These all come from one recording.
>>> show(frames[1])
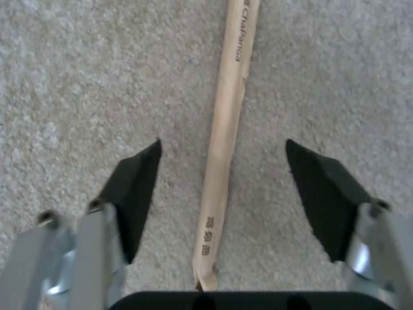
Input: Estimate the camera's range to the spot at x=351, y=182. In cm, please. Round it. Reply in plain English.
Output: Around 9 cm.
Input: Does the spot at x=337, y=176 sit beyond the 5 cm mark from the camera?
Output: Yes
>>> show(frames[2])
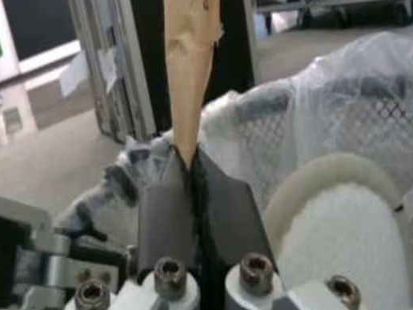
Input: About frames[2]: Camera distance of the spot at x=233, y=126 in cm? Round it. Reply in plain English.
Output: I'd estimate 21 cm.
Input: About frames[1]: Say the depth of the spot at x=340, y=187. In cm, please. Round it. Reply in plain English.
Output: It's roughly 9 cm from the lens.
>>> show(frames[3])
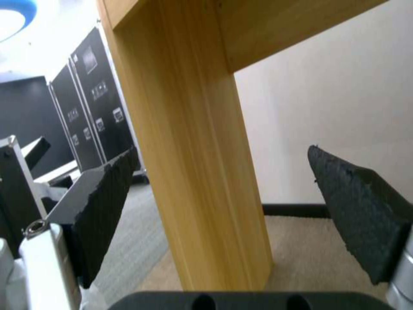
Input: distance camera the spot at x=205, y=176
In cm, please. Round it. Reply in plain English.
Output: Roughly 55 cm from the viewpoint.
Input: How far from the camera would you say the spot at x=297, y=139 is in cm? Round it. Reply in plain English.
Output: 80 cm from the camera.
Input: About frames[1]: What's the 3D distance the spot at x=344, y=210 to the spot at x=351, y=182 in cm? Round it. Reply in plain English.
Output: About 1 cm, straight-line.
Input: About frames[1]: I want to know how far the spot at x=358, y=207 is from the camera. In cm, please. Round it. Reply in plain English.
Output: Looks like 8 cm.
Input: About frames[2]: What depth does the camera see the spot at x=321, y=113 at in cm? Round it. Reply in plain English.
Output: Depth: 19 cm.
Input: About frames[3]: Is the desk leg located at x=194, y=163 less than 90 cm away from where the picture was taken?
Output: Yes
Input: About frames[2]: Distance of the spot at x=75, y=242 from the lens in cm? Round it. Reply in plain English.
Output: Looks like 18 cm.
